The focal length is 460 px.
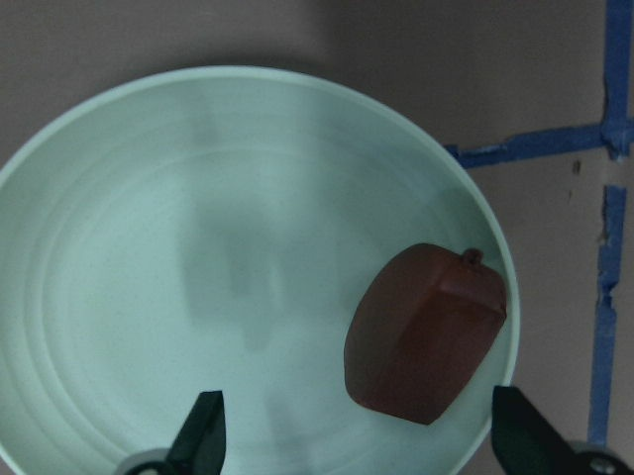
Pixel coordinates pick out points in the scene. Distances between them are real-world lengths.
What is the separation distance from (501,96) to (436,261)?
0.07m

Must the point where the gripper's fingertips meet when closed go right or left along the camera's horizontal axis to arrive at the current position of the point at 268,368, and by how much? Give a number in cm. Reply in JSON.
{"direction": "left", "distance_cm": 3.4}

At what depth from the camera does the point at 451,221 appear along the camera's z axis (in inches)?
6.53

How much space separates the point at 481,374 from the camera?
0.18m

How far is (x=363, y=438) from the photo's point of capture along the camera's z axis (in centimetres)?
20.4

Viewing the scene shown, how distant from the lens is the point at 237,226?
17.3 centimetres

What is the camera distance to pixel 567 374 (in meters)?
0.21

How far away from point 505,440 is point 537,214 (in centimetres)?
9.2

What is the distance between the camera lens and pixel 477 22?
0.16 m

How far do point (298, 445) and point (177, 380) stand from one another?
61mm

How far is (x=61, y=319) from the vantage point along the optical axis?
176 millimetres

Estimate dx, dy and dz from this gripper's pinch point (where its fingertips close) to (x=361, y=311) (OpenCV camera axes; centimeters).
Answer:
(0.3, -3.1, 1.1)

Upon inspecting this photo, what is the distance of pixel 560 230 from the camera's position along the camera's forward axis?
18.8 centimetres

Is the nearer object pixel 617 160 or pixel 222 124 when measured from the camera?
pixel 222 124

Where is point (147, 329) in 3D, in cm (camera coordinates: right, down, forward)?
(-6.9, 3.6, 18.4)

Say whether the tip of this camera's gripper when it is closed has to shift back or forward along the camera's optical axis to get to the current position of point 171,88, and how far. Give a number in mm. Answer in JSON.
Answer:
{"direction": "back", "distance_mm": 23}

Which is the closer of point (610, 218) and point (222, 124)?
point (222, 124)

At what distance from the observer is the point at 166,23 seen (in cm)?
15.3

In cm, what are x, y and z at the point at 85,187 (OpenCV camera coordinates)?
(-8.0, -1.8, 15.7)

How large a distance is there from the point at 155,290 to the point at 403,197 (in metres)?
0.10

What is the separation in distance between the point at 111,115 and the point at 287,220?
69 millimetres

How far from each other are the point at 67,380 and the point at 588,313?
0.22 m

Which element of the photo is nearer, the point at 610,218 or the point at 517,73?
the point at 517,73

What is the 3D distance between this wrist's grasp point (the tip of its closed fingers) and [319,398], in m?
0.04

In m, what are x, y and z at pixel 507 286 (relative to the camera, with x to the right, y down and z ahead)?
(0.066, 0.017, 0.162)
